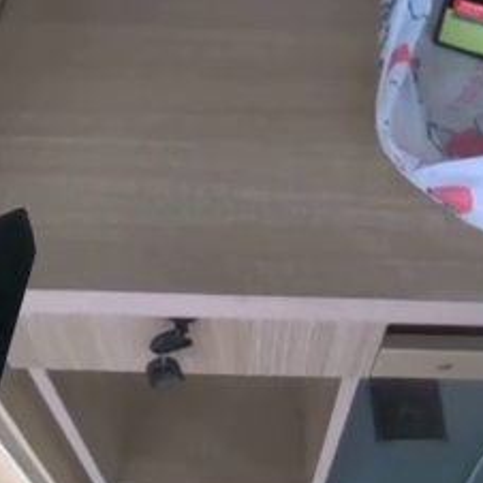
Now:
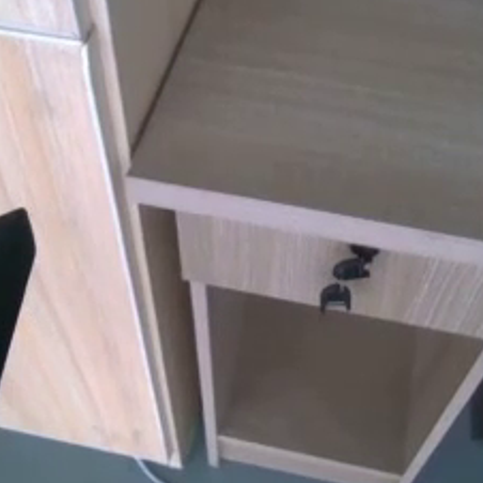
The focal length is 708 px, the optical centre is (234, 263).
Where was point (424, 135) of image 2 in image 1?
[226, 186]
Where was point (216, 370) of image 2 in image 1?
[90, 437]
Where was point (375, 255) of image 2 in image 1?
[192, 324]
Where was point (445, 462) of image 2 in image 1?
[354, 471]
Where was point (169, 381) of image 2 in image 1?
[41, 457]
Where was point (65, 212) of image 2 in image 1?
out of view
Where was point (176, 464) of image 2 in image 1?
out of view
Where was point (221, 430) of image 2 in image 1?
out of view
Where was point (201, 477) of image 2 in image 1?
out of view
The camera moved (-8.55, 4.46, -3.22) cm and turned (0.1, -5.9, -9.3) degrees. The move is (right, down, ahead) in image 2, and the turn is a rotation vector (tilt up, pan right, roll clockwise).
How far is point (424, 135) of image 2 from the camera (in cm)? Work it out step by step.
Match in image 1: (226, 186)
Lens distortion: small
Corrected for the turn = (226, 186) rotated by (-0.1, 5.9, 9.3) degrees = (311, 193)
Shift in x = 311 − 424 = -113 px
Pixels from centre = 311 − 234 = 77 px
Depth = (focal length × move right − pixels from centre × move ahead) ÷ shift = (708 × (-8.55) − 77 × (-3.22)) ÷ (-113) = (-6053.4 − (-247.94)) ÷ (-113) = -5805.46 ÷ (-113) = 51.4 cm
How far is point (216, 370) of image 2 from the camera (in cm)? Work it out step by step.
Match in image 1: (90, 437)
Lens distortion: small
Corrected for the turn = (90, 437) rotated by (-0.1, 5.9, 9.3) degrees = (139, 416)
Shift in x = 139 − 216 = -77 px
Pixels from centre = 139 − 234 = -95 px
Depth = (focal length × move right − pixels from centre × move ahead) ÷ shift = (708 × (-8.55) − (-95) × (-3.22)) ÷ (-77) = (-6053.4 − 305.9) ÷ (-77) = -6359.3 ÷ (-77) = 82.6 cm
